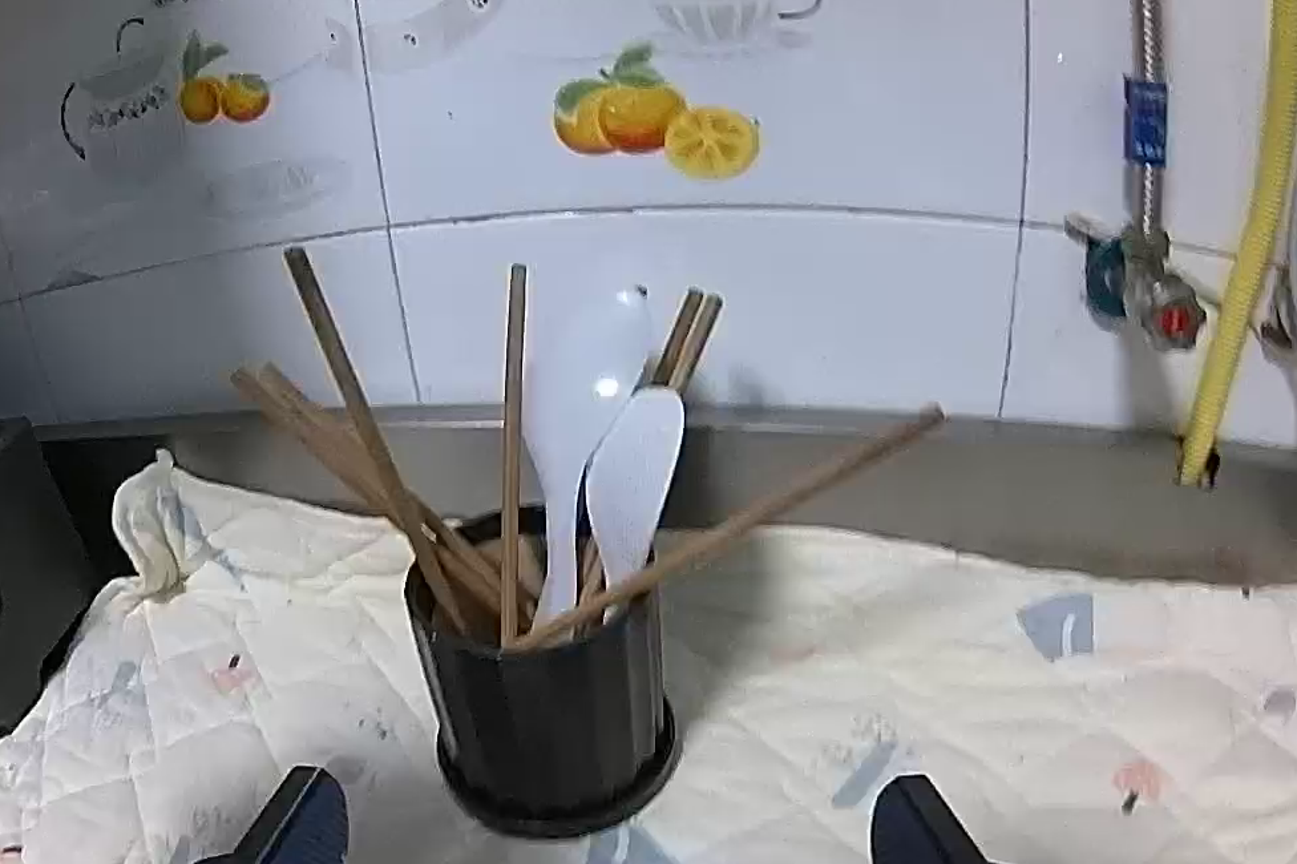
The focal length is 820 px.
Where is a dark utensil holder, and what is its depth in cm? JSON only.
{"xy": [552, 742], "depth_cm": 31.5}
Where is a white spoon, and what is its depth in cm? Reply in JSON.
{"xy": [634, 467], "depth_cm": 31.0}
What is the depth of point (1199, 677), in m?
0.36
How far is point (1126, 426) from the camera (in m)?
0.38
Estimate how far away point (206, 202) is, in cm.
41.2
